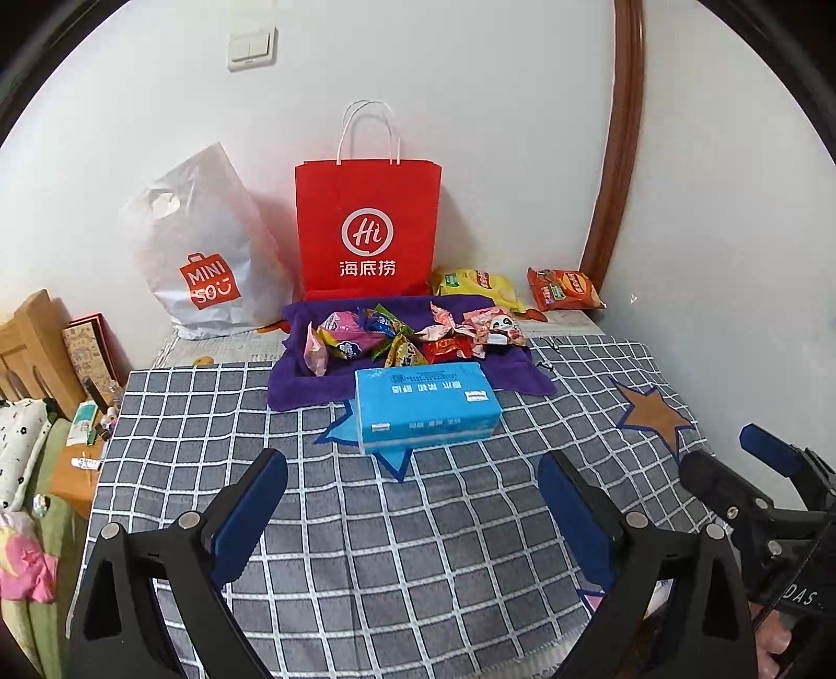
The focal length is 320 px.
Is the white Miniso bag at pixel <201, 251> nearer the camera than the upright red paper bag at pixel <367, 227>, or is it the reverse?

The white Miniso bag

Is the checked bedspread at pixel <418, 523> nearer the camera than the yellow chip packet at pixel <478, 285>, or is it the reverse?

The checked bedspread

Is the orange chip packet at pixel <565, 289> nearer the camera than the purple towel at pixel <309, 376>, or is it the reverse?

The purple towel

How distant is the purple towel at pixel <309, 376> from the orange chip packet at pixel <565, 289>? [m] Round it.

Roughly 0.59 metres

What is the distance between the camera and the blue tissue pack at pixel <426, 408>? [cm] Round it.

Roughly 34 centimetres

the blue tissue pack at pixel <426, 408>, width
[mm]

Roughly 95 millimetres

